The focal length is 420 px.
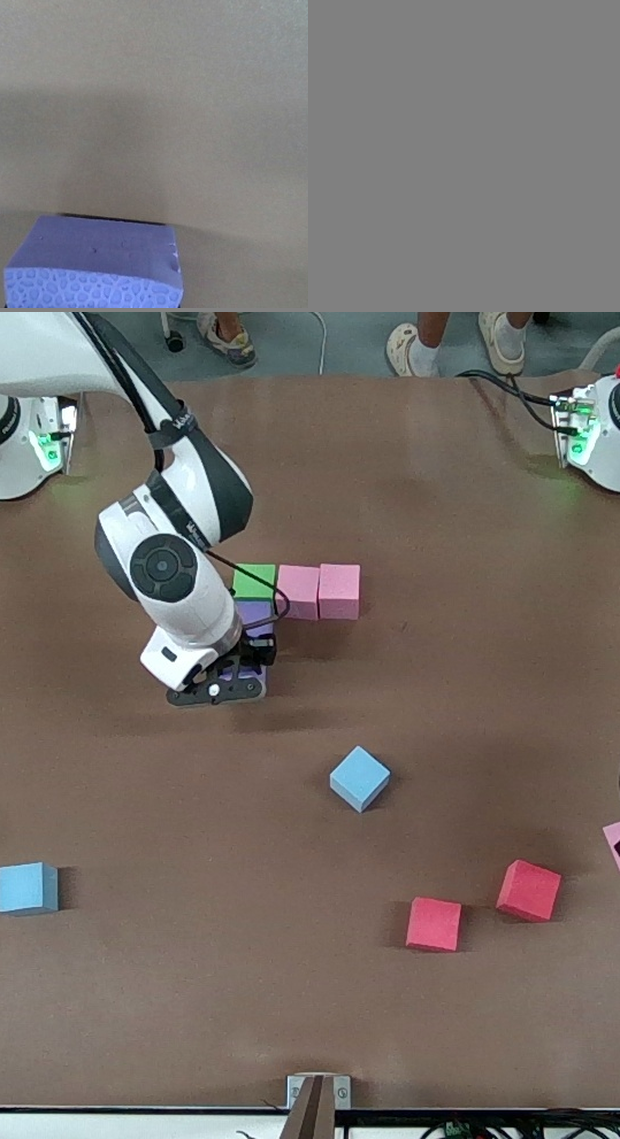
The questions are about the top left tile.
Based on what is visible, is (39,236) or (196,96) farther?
(196,96)

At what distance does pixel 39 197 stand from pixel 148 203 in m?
0.052

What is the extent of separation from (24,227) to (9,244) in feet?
0.041

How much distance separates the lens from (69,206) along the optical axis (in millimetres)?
193

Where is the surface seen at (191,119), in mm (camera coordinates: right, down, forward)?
(16, -15, 182)

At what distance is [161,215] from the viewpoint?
7.58 inches

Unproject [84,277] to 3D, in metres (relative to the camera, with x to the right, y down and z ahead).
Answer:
(-0.023, 0.040, 0.133)

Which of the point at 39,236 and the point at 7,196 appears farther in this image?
the point at 7,196

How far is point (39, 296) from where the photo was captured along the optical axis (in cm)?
13.1

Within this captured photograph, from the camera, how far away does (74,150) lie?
187mm

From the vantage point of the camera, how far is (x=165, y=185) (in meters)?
0.189

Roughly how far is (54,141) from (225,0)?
0.095 metres

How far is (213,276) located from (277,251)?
0.032m

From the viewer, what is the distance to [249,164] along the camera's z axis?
0.186 meters

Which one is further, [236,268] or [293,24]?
[236,268]

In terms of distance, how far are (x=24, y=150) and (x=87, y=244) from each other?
0.061 metres

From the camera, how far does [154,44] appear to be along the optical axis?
176mm

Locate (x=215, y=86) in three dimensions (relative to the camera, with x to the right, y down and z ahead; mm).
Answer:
(26, -29, 179)

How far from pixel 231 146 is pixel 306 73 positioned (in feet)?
0.140

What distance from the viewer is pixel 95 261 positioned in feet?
0.460

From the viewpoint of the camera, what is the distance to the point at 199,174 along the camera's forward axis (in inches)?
7.39
